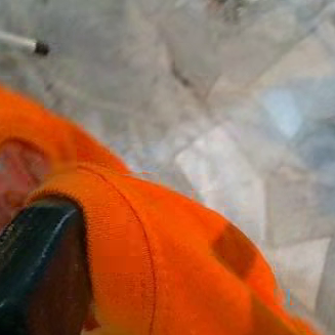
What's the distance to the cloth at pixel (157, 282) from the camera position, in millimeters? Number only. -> 95
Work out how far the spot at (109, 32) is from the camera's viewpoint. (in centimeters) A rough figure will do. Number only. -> 106
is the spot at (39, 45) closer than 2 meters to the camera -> yes
